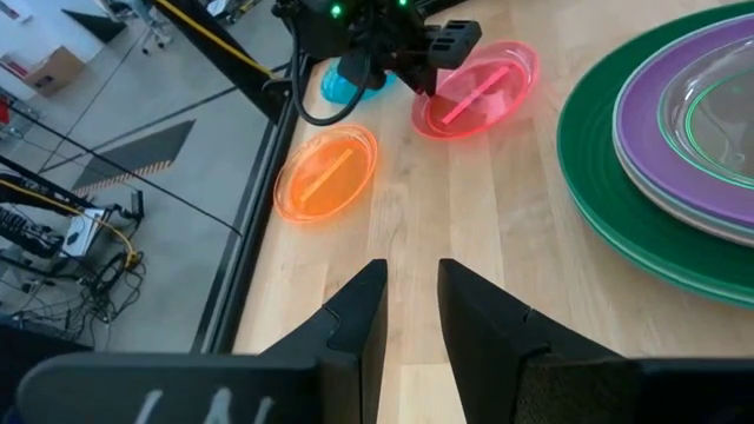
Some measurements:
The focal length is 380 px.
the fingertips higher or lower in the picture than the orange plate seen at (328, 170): lower
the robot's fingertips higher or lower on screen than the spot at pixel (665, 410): higher
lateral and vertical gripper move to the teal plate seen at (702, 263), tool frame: right: 17.9 cm and down: 4.6 cm
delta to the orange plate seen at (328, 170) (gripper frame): left: 8.2 cm, down: 6.3 cm and forward: 41.2 cm
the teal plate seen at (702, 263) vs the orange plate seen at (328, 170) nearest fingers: the teal plate
